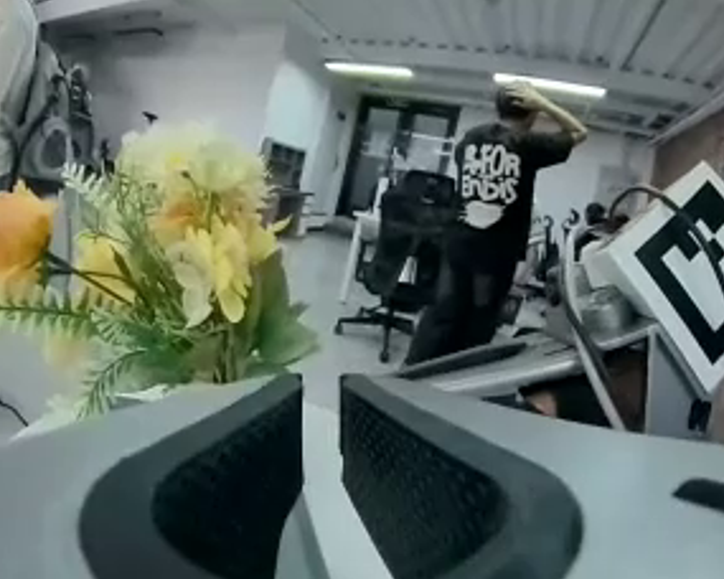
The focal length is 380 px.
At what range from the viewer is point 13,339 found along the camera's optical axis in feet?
4.380

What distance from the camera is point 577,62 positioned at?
11.460ft

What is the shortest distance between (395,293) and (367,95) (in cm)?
350.3

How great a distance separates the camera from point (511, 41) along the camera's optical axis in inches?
135.64

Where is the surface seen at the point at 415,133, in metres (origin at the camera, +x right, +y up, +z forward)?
(0.723, 1.988, 4.653)

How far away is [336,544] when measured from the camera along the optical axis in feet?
1.175

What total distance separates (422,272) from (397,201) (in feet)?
1.518

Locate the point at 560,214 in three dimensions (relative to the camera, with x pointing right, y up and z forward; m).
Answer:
(2.724, 0.923, 4.936)

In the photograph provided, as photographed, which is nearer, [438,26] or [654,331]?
[654,331]

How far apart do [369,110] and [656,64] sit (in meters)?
3.462

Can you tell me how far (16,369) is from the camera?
1202mm

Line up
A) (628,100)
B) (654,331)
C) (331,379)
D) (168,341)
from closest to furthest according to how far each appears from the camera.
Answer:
1. (654,331)
2. (168,341)
3. (331,379)
4. (628,100)

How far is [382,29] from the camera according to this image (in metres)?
3.762

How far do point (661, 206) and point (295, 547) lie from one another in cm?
38.6

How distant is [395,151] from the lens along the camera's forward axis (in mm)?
4741

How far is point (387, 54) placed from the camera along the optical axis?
4139 millimetres

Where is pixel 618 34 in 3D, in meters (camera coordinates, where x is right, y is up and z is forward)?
(2.446, 2.173, 2.683)

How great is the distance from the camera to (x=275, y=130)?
4.336 metres

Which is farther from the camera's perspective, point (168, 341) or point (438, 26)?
point (438, 26)

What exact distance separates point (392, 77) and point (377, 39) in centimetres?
52.6

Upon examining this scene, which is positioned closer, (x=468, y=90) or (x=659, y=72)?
(x=659, y=72)

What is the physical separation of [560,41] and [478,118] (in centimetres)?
146.5

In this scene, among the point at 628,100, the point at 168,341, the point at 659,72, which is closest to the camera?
the point at 168,341
